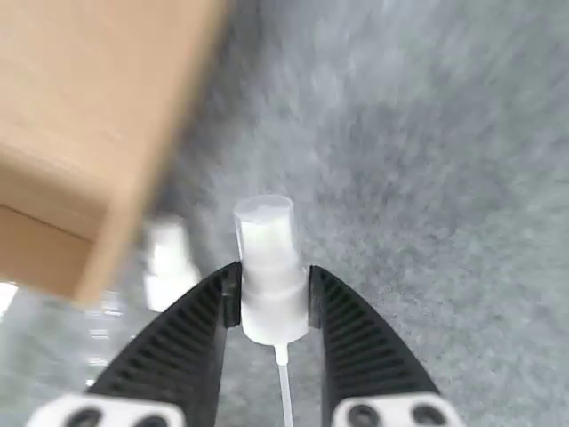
How much more distant than point x=141, y=22 is point x=354, y=221, in centimeters? Roughly is fine. -> Along the depth axis, point x=354, y=221 lies beyond point x=141, y=22 by 3 centimeters.
Depth of point x=514, y=231 from the viewer, in centimeters? Roughly is fine. -> In camera coordinates, point x=514, y=231 has a depth of 19 centimeters.
What's the depth to point x=249, y=183, in centimeters? Roughly is fine. -> Point x=249, y=183 has a depth from the camera of 18 centimeters.
camera to point x=206, y=334 distance pls
(in centimeters) Roughly is fine. -> The z-distance from the camera to point x=206, y=334 is 10 centimeters.
Estimate the distance between the camera and point x=313, y=376. (in centimeters) Roughly is fine. -> Point x=313, y=376 lies at roughly 21 centimeters from the camera.
What's the depth to point x=140, y=275, in centimeters? Roughly is fine. -> Point x=140, y=275 is at a depth of 19 centimeters.
what is distance between point x=206, y=334 and point x=249, y=183
(in centimeters) Roughly is fine. -> The 3D distance between point x=206, y=334 and point x=249, y=183 comes to 9 centimeters.
If you measured straight from point x=141, y=22 to point x=313, y=376 with a ruler, what would you get, in centimeters? Roughly is fine. -> A string stretched from point x=141, y=22 to point x=313, y=376 would measure 18 centimeters.
